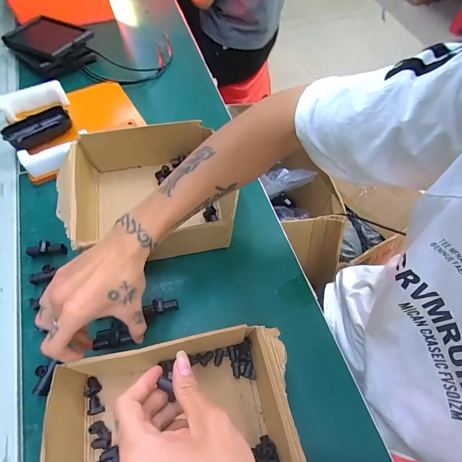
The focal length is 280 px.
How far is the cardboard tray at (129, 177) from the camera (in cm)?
43.0
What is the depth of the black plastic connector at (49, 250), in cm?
40.8
